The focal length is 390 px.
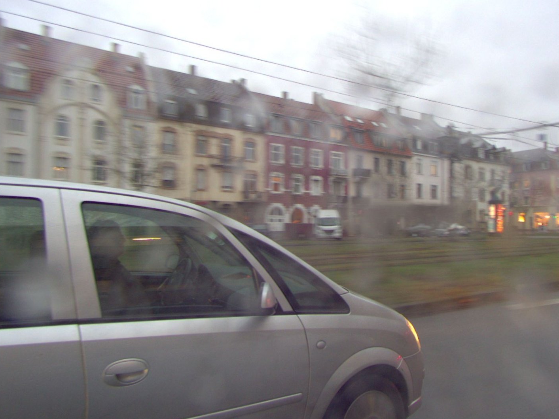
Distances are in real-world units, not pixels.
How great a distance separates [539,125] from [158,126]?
30.3 metres

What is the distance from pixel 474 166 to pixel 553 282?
62227mm

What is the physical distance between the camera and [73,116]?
109 feet

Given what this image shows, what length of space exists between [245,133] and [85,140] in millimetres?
15339

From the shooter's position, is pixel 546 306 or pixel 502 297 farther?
pixel 502 297

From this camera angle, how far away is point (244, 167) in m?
41.6

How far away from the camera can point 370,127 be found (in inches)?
300

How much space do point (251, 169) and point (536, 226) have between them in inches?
2049

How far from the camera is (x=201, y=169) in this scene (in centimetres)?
3899

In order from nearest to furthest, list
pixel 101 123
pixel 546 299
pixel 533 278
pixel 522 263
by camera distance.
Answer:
pixel 546 299
pixel 533 278
pixel 522 263
pixel 101 123

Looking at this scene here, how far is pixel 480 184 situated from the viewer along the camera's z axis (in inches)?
2563

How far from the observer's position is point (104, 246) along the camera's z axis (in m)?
1.63

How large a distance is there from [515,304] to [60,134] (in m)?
35.1

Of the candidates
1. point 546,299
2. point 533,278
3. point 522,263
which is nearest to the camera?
point 546,299

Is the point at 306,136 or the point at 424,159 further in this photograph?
the point at 424,159

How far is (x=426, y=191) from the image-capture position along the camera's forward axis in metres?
57.7

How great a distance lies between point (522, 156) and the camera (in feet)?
64.9

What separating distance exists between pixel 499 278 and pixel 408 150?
5003 cm

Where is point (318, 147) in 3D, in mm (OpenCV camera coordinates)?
(4693, -7176, 46904)

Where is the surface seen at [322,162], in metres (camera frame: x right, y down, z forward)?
(5.27, -5.47, 47.26)

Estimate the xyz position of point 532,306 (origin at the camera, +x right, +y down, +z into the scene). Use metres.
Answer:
(4.49, 1.65, 6.77)

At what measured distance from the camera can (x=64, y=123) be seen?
33.1 m

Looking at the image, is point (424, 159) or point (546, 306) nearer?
point (546, 306)
